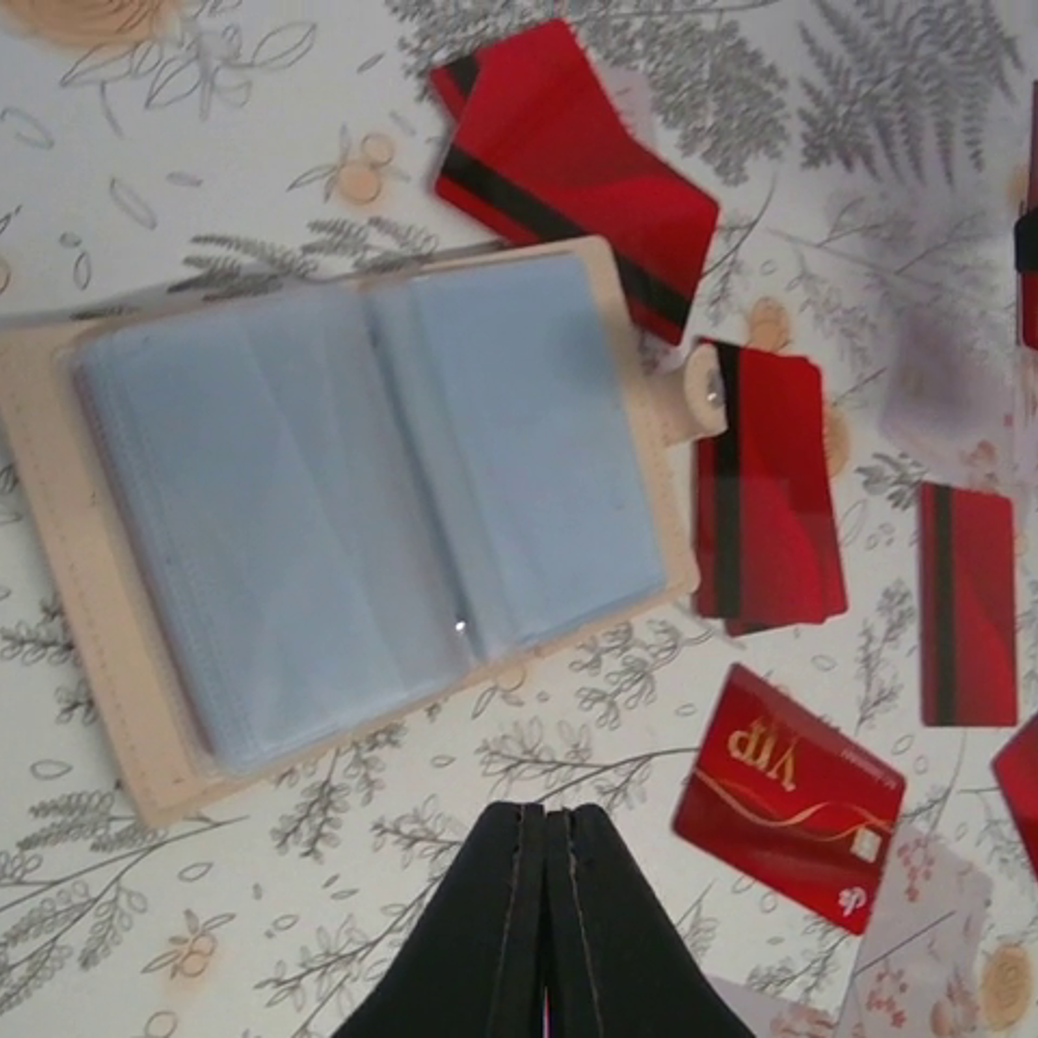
Query: Trimming one side off the image so that the red credit card seen at (766,539) stays in, which side goes, the left or right? Answer in JSON.
Result: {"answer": "left"}
Query: If the red VIP card seen at (792,799) were shoved to the left across the picture, would it head toward the edge or the middle? Answer in JSON.
Result: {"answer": "the middle"}
Query: Cropping in from just one edge, from which edge, top or bottom, would the red VIP card seen at (792,799) survive longer than the red credit card seen at (766,539)? Answer in JSON.
Result: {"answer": "top"}
Query: Which side, right or left, should the arm veer to avoid clipping the red credit card seen at (766,539)? Answer in JSON.
Result: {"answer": "left"}
